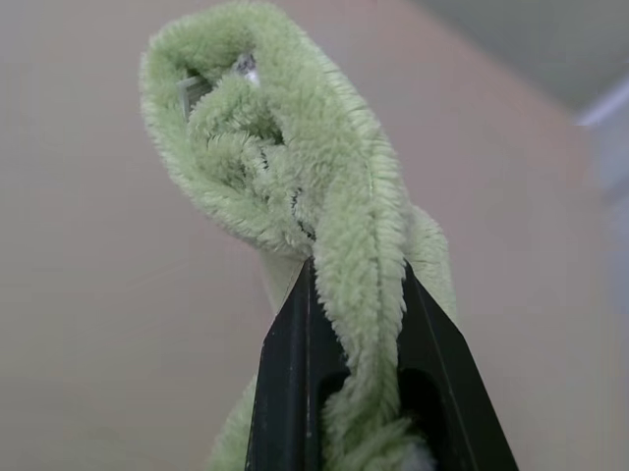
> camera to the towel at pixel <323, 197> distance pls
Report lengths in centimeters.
7.5 centimeters
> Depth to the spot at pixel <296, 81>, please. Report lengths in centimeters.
8.0 centimeters
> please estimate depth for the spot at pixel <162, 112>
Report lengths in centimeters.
10.0 centimeters
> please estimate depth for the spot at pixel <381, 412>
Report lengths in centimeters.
6.1 centimeters
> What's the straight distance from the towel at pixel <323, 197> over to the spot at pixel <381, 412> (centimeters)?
3.9 centimeters
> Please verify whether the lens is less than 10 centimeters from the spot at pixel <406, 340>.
Yep
